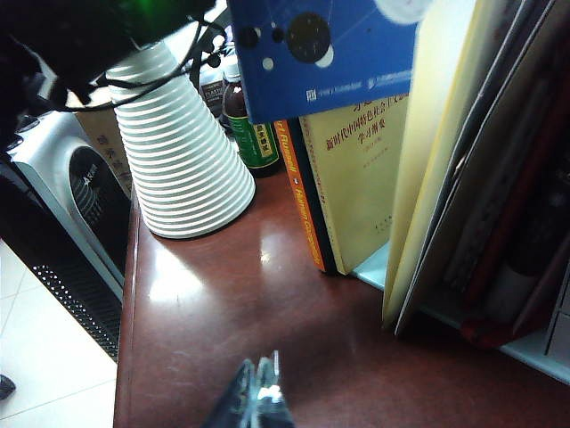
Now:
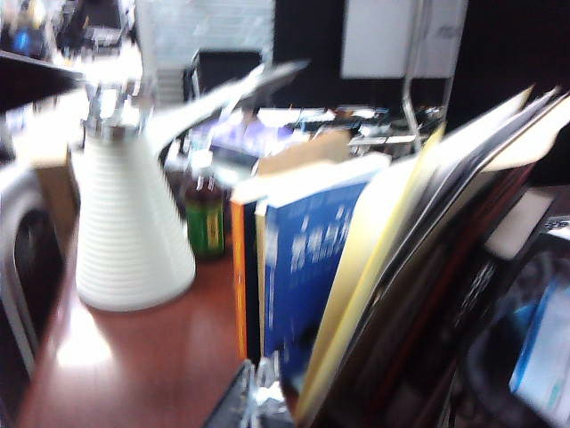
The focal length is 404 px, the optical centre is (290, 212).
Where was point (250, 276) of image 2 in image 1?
[305, 176]
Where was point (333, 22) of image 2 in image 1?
out of view
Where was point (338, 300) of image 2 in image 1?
[410, 177]
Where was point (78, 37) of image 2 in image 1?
out of view
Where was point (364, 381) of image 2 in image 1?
[456, 268]
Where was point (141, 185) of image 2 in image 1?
[173, 103]
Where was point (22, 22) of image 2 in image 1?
out of view
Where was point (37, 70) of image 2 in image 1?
moved
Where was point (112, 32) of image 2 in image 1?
out of view
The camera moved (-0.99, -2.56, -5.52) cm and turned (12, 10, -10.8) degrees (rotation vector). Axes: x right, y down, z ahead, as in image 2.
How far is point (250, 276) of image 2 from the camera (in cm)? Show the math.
Same point in image 1: (305, 176)
Lens distortion: small
Without the rotation = (305, 176) rotated by (-12, -10, 10.8) degrees = (233, 257)
Shift in y = 257 - 276 = -19 px
Pixels from centre = 257 - 212 = 45 px
Depth = (focal length · move down - pixels from centre · move ahead) / shift = (404 · (-2.56) - 45 · (-5.52)) / (-19) = (-1034.24 - (-248.4)) / (-19) = -785.84 / (-19) = 41.4 cm
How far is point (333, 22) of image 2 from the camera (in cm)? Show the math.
Same point in image 1: out of view, so can't triangulate
Estimated depth ≈ 111.5 cm
